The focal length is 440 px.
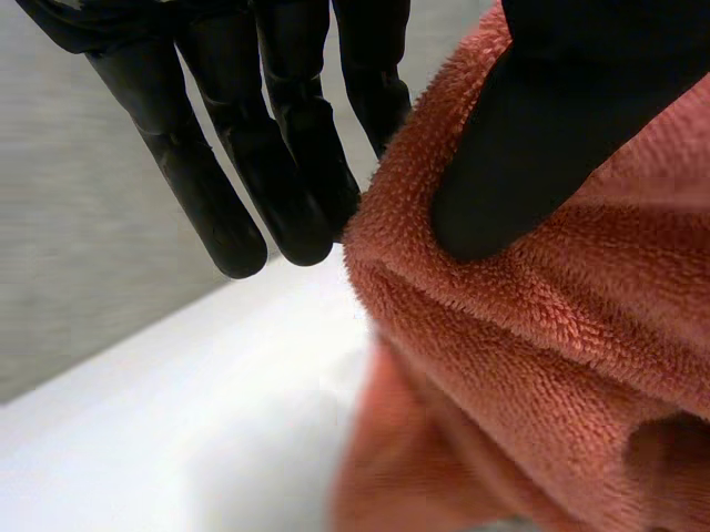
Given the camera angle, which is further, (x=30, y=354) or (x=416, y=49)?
(x=416, y=49)

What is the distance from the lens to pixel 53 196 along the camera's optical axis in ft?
1.724

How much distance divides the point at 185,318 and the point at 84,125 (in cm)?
27.3

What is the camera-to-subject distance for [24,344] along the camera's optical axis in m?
0.527

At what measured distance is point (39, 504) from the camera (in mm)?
358

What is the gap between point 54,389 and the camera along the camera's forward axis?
520 millimetres

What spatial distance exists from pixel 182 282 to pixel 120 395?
189 millimetres

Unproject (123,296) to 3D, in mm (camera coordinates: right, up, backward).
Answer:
(-311, -36, -580)

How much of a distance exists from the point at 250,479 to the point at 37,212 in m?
0.420

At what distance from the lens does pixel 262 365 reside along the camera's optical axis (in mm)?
466

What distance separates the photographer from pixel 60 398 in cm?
49.9

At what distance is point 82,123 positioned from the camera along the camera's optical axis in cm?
53.3

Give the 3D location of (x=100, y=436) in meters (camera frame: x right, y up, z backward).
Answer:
(-0.249, -0.162, -0.420)

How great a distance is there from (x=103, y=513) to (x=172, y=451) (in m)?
0.065

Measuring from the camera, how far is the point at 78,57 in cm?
52.5

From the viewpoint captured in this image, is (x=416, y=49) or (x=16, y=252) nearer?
(x=16, y=252)

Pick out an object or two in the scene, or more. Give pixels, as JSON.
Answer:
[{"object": "towel", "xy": [533, 334]}]
